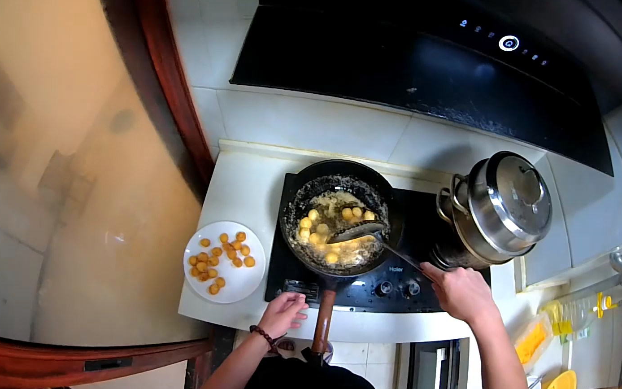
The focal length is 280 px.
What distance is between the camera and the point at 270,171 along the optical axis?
908mm

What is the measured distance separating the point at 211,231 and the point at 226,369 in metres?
0.48

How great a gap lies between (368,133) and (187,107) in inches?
21.92

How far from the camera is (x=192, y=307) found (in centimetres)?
69.8

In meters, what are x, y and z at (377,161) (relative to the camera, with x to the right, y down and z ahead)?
(0.230, -0.110, 0.925)

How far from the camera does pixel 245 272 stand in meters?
0.77

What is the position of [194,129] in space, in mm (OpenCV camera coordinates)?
(-377, -205, 817)

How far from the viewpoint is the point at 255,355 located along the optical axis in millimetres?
443

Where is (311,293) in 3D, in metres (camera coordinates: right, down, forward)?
(0.001, 0.287, 0.760)

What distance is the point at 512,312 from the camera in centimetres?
75.5

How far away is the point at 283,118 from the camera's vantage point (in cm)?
80.9

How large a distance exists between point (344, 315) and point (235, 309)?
0.31 meters

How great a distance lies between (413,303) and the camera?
2.558ft

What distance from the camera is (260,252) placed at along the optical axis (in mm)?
796

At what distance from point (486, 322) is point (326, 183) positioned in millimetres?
580

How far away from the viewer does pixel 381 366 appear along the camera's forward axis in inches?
52.35

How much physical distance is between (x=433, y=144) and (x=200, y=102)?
74.5 centimetres

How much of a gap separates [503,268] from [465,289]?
2.183 feet
